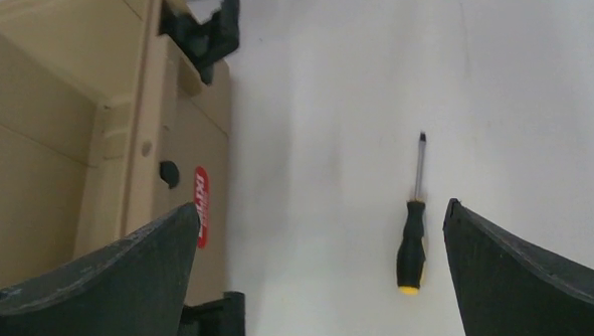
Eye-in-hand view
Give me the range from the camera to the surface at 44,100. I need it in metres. 0.512 m
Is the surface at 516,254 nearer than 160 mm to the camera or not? Yes
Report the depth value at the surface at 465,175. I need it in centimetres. 39.8 cm
